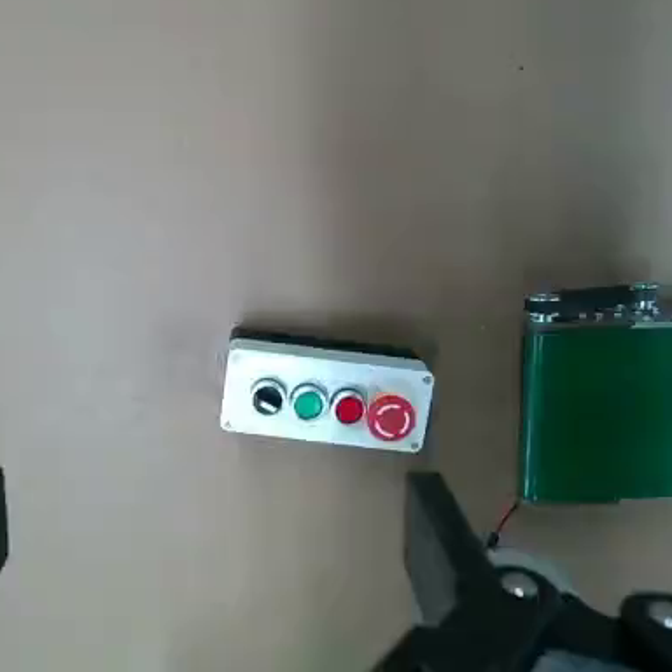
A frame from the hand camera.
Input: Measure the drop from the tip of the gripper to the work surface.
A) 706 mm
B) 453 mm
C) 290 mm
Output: B
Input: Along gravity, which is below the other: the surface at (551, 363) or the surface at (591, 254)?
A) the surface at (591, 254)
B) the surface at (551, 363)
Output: A
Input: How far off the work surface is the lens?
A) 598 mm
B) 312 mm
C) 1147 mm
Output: A
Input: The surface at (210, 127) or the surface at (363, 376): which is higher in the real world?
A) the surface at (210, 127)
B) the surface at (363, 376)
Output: B
